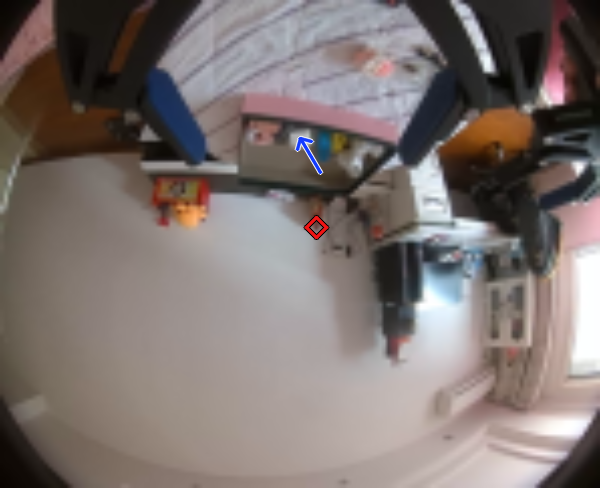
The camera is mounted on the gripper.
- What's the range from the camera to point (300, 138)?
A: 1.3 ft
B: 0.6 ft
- A
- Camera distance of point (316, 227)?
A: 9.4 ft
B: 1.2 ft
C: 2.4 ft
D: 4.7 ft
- D
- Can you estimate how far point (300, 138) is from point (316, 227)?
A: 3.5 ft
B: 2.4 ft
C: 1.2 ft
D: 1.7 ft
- A
